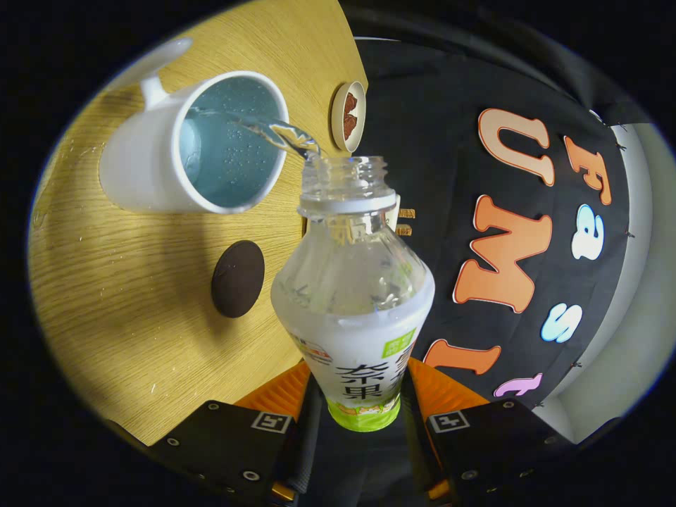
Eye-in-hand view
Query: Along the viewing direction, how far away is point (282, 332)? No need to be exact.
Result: 44 cm
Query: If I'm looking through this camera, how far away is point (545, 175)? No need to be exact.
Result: 49 cm
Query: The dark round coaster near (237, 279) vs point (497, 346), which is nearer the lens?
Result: The dark round coaster near (237, 279)
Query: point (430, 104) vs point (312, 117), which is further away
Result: Point (430, 104)
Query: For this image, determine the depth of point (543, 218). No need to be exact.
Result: 51 cm
